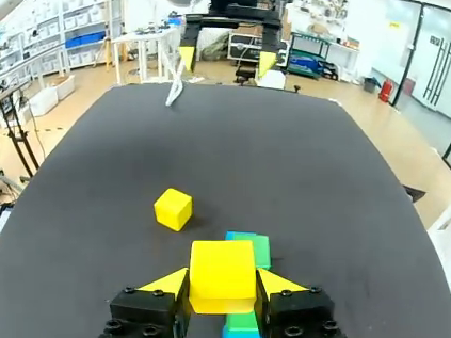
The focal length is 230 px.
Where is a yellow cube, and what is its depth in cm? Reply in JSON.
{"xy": [173, 207], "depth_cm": 23.3}
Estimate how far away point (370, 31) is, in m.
2.938
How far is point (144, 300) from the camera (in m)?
0.066
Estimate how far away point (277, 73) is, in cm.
213.1
